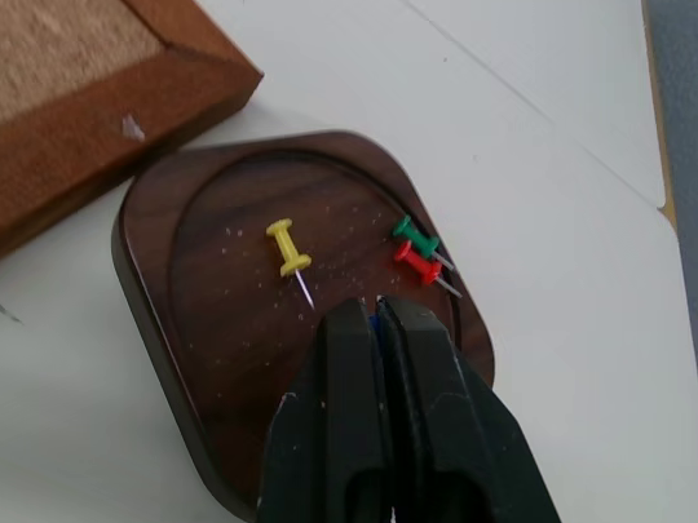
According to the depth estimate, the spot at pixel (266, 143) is 131 mm from the camera.
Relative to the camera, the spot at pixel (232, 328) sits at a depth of 109 mm.
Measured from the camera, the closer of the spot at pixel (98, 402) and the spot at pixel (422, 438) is the spot at pixel (422, 438).
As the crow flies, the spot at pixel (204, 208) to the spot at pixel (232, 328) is 29 mm.
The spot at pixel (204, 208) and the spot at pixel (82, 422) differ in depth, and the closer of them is the spot at pixel (82, 422).
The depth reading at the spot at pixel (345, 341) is 75 mm.
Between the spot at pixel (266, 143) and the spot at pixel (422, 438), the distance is 92 mm.
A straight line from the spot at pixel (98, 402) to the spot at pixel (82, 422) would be 5 mm long.
